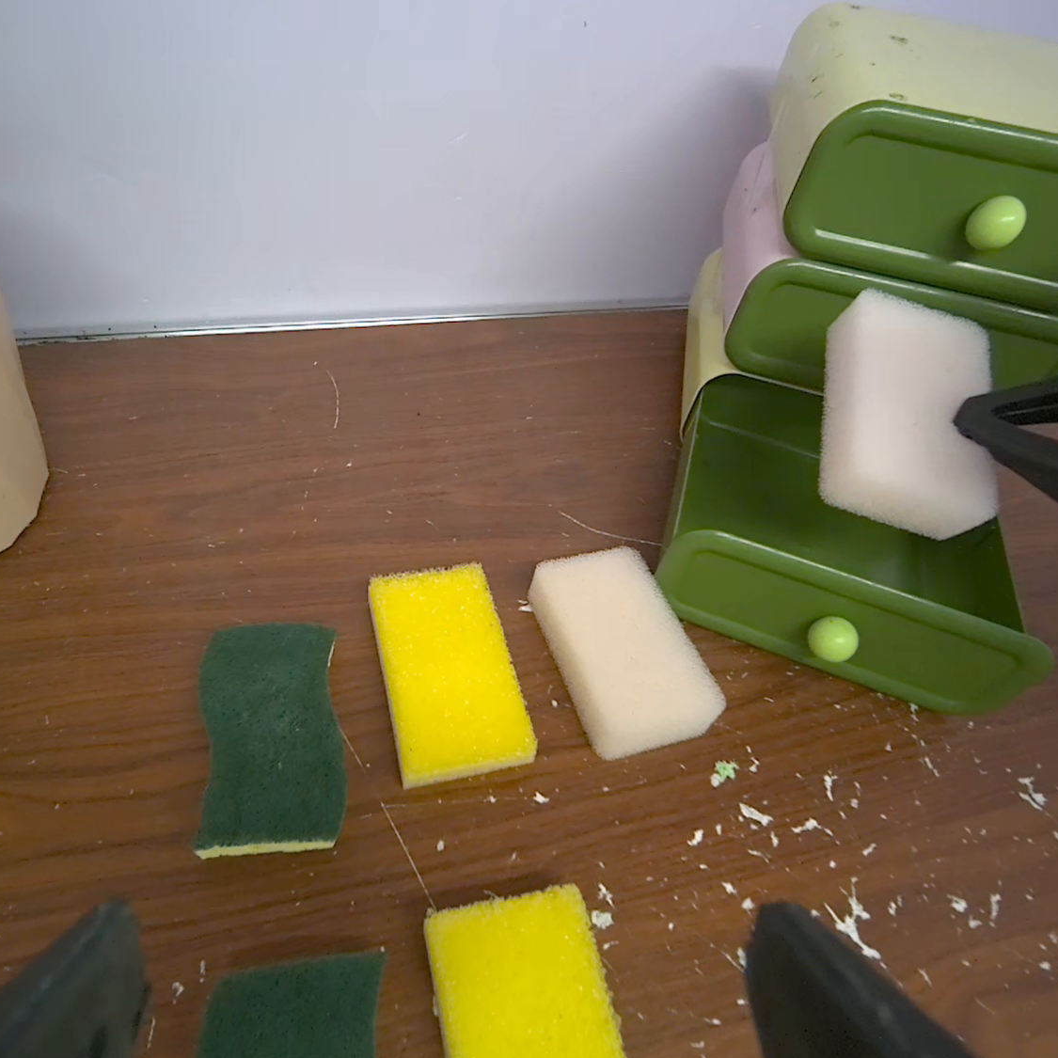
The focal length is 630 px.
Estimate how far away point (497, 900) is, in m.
0.28
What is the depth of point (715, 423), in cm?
50.7
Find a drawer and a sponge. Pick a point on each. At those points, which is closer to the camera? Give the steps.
Drawer: pixel (846, 624), depth ≈ 35.4 cm
Sponge: pixel (898, 418), depth ≈ 30.5 cm
Depths: 30.5 < 35.4
Closer to the camera: sponge
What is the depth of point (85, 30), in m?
0.41
